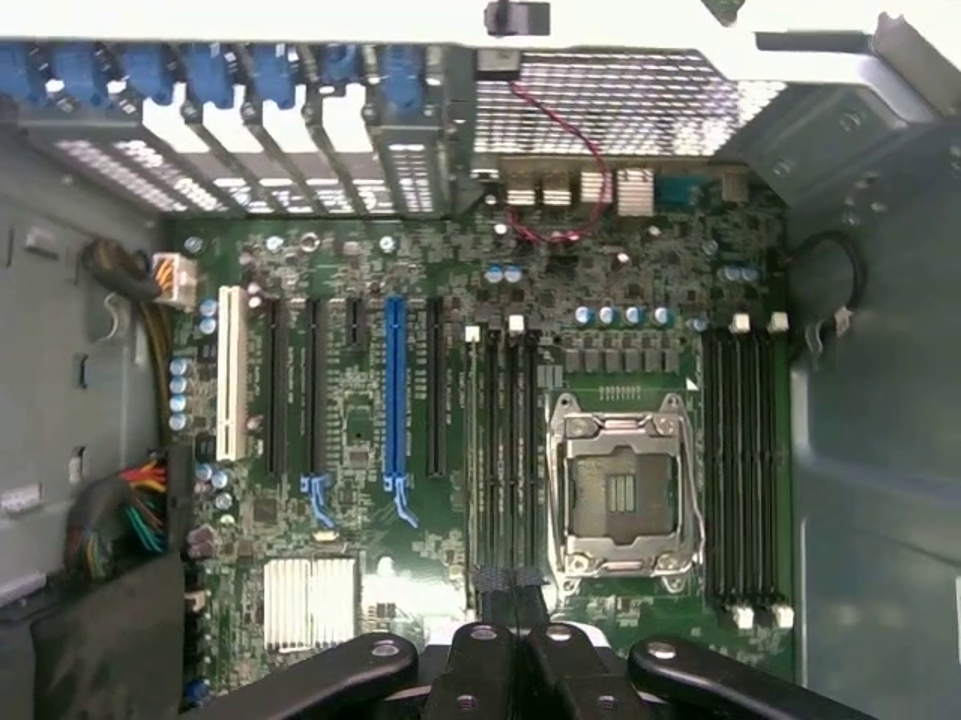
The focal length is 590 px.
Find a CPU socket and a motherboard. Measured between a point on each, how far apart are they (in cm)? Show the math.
CPU socket: at (625, 513), depth: about 30.5 cm
Motherboard: at (428, 411), depth: about 29.9 cm
Offset across the image: about 11.4 cm
Depth offset = 30.5 - 29.9 = 0.6 cm
Total distance = sqrt(offset across the image^2 + depth offset^2) = sqrt(11.4^2 + 0.6^2) = 11.4 cm
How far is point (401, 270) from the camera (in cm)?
31.0
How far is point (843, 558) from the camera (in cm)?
27.2
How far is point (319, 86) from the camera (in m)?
0.200
